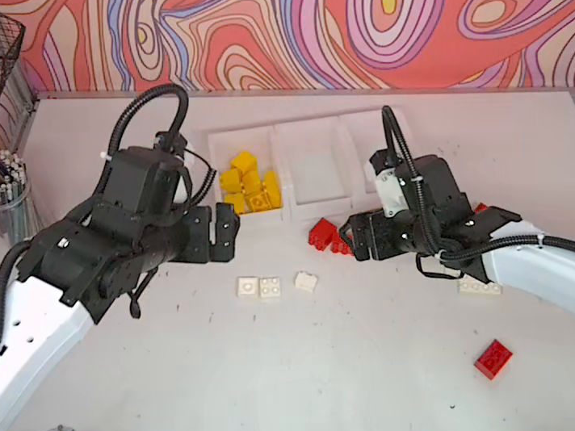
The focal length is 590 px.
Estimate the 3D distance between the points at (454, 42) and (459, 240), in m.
0.643
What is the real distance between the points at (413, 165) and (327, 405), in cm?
38.6
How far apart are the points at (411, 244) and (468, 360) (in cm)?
24.4
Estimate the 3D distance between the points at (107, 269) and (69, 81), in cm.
86.4
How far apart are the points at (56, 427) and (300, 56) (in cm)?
78.9
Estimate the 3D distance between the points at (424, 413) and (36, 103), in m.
0.958
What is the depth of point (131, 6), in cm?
113.1
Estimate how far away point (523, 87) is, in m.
1.294
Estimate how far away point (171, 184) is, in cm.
57.2
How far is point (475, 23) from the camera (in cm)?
117.2
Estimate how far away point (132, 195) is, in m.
0.543
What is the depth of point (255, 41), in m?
1.199
